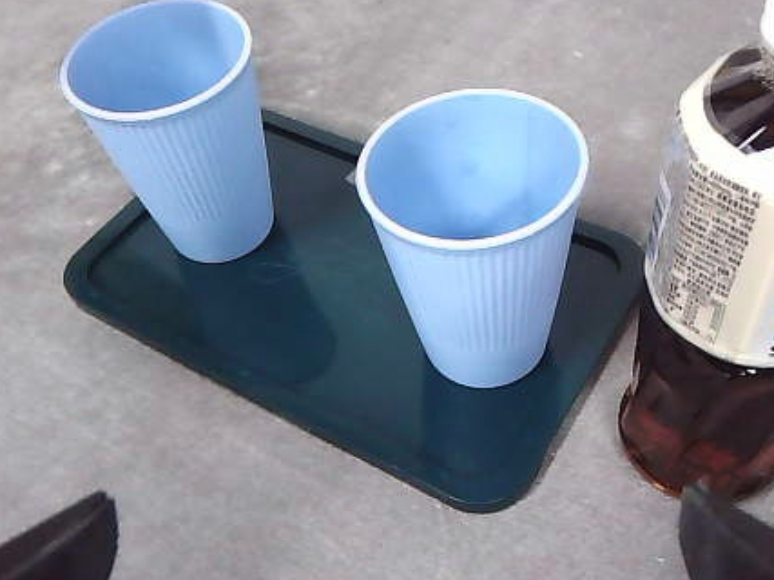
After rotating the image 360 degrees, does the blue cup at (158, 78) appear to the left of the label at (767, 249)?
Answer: yes
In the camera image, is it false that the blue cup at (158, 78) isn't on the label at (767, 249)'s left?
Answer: yes
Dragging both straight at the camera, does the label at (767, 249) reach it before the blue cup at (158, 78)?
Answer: yes
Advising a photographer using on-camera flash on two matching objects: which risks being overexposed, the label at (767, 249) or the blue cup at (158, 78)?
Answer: the label
